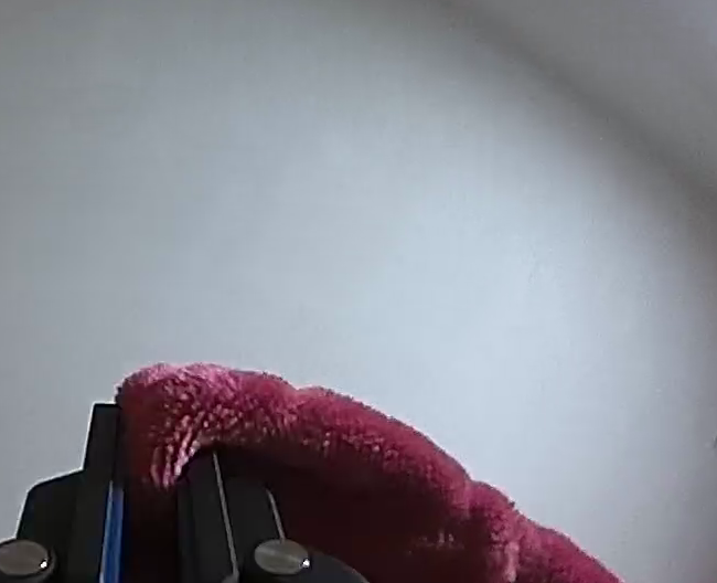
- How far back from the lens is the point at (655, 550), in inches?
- 117.7 in
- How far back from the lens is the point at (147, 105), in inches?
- 76.5 in
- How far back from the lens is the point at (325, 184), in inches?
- 86.3 in
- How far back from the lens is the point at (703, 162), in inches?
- 120.1 in
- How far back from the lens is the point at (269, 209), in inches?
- 82.2 in
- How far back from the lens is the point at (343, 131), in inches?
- 88.3 in
